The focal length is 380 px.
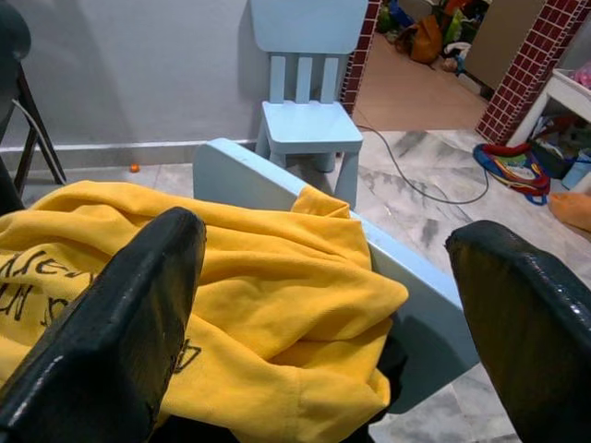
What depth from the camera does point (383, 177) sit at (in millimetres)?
1448

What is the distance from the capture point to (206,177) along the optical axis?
1.476 ft

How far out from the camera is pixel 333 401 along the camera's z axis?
22.1cm

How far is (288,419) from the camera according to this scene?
0.698ft

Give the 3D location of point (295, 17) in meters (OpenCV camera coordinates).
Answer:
(0.004, -0.592, 1.098)

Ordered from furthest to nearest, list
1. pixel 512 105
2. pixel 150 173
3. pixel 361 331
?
pixel 512 105 > pixel 150 173 > pixel 361 331

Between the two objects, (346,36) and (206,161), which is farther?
(346,36)

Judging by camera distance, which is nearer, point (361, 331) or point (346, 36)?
point (361, 331)

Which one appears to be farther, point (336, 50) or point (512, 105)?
point (512, 105)

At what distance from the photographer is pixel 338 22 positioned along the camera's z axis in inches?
44.38

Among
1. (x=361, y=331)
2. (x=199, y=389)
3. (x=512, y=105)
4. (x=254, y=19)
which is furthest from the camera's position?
(x=512, y=105)

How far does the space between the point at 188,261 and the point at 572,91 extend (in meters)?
1.800

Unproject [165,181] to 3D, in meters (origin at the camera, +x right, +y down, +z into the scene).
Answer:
(-0.443, -0.132, 1.303)

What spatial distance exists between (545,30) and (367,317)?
1.730 m

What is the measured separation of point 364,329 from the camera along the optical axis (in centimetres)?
24.9

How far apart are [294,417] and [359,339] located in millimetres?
67

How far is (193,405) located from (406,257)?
0.213m

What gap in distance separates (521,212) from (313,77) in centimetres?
93.4

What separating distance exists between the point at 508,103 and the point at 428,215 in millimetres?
754

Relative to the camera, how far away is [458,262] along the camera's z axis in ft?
0.318

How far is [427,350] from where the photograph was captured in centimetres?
33.6

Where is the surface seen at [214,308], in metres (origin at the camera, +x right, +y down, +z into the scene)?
(-0.051, 0.058, 0.244)

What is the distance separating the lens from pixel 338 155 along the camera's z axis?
57.60 inches
